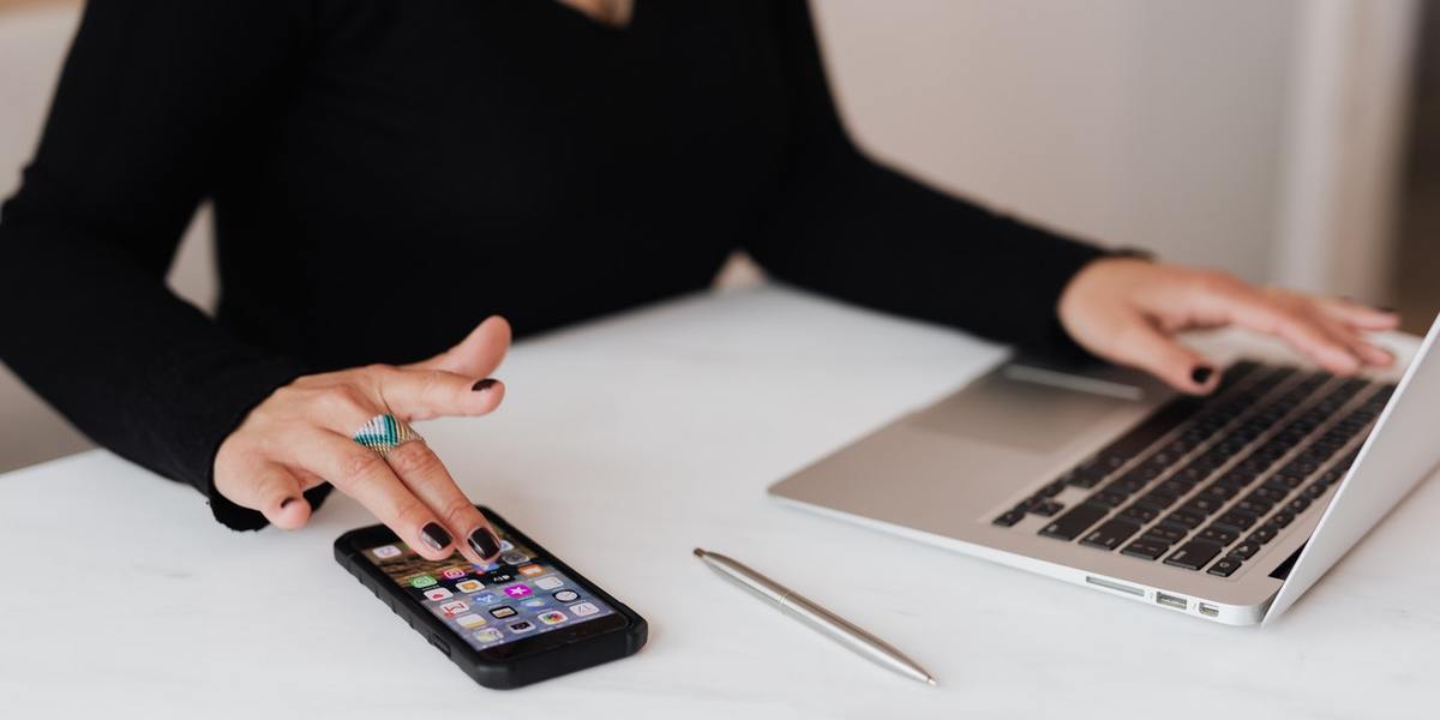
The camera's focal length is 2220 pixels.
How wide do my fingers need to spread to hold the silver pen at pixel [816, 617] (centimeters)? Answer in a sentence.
I'd put it at 0.8 centimeters.
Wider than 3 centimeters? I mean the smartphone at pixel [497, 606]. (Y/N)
Y
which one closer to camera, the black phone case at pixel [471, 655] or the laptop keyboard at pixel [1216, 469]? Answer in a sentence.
It looks like the black phone case is nearer.
